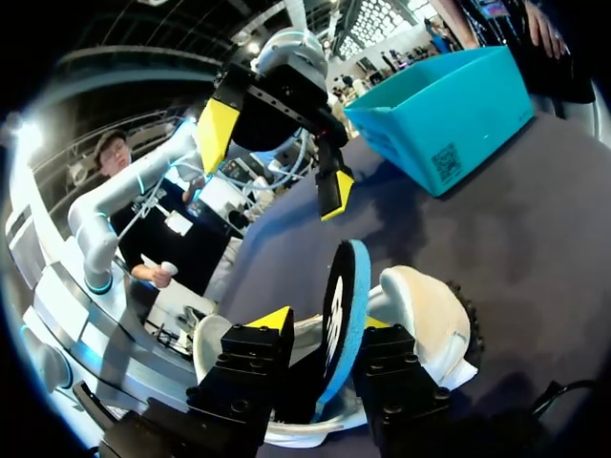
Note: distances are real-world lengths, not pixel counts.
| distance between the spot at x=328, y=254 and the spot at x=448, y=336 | 28.5 cm |
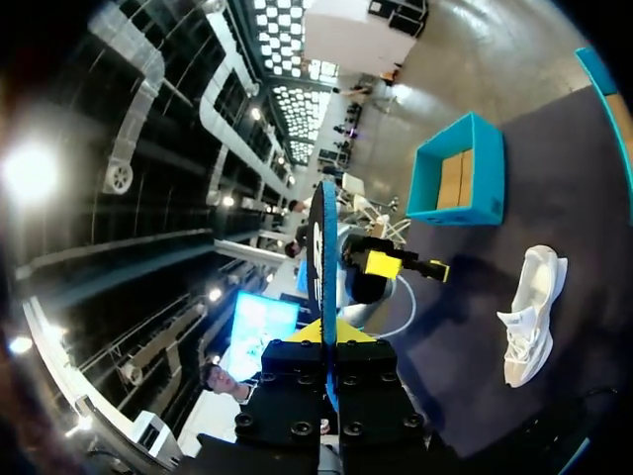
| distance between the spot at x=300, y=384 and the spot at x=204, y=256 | 680.1 cm |
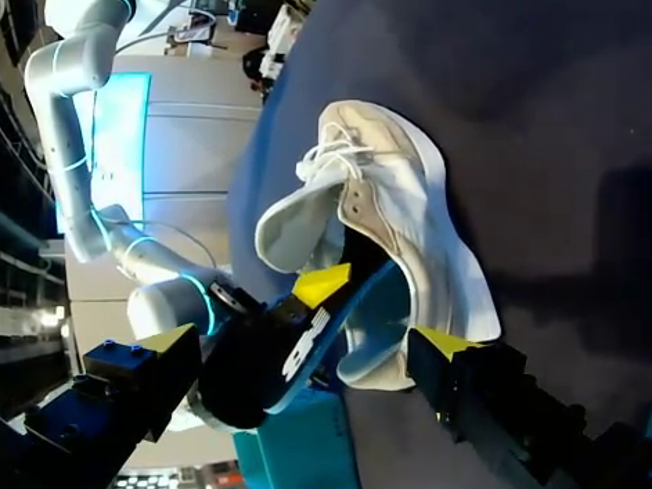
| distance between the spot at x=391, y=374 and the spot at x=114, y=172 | 194.1 cm |
